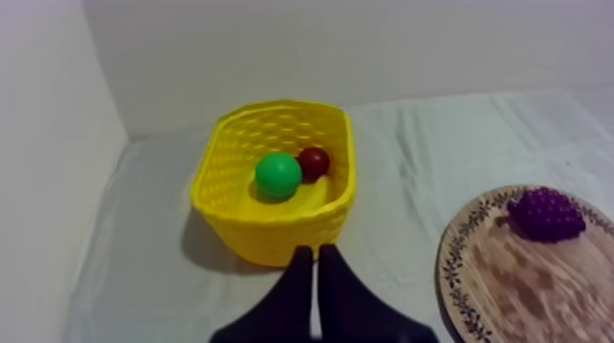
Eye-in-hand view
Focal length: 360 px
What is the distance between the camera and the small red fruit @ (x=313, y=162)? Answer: 522mm
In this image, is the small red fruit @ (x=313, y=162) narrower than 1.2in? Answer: Nope
